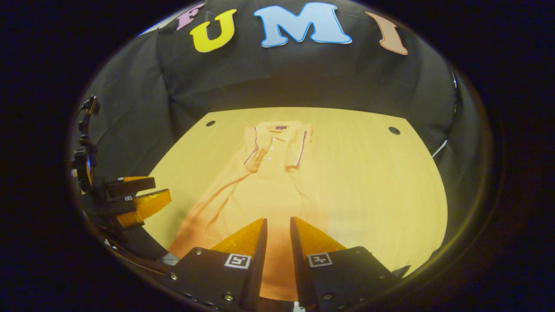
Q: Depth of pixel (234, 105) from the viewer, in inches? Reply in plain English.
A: Approximately 27.9 inches.
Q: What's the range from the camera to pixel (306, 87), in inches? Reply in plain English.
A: Looks like 20.7 inches.
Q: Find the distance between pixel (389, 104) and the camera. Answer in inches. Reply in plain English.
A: About 17.1 inches from the camera.
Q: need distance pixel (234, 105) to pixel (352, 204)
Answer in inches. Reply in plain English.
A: Looks like 29.9 inches.
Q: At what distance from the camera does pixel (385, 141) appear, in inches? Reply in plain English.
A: Roughly 14.4 inches from the viewpoint.
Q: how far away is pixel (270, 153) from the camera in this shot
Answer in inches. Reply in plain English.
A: Pixel (270, 153) sits about 15.9 inches away.
